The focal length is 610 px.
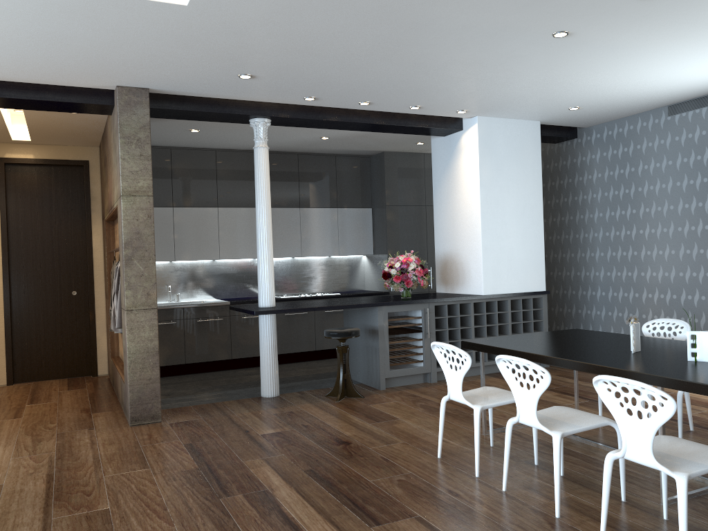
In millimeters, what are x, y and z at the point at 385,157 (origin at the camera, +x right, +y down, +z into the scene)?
(466, -1603, 9082)

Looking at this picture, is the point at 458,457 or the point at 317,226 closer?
the point at 458,457

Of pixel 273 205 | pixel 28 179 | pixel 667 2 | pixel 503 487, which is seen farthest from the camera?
pixel 273 205

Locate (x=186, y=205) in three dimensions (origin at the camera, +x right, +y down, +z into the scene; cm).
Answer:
(-226, -81, 825)

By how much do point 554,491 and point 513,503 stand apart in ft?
0.95

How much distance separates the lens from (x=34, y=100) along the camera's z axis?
5.38 meters

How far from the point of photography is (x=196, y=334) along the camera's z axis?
788cm

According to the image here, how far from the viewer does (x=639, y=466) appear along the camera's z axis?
3947mm

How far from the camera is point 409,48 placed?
15.4 ft

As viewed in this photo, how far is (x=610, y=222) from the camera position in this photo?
25.1ft

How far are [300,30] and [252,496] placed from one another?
10.1ft

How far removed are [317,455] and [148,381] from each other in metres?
1.92

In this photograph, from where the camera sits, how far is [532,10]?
4.04 metres

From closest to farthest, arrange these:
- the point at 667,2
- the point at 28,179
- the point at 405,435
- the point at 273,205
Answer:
the point at 667,2, the point at 405,435, the point at 28,179, the point at 273,205

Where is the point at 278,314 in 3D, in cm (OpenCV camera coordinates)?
(-103, 67, 835)

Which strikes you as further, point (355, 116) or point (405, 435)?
point (355, 116)

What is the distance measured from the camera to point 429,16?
4.08m

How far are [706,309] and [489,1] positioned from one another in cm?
447

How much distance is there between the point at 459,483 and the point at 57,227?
249 inches

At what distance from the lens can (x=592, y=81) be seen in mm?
5795

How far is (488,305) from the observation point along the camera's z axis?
289 inches

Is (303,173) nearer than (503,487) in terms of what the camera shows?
No

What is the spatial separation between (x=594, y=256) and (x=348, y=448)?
4807mm
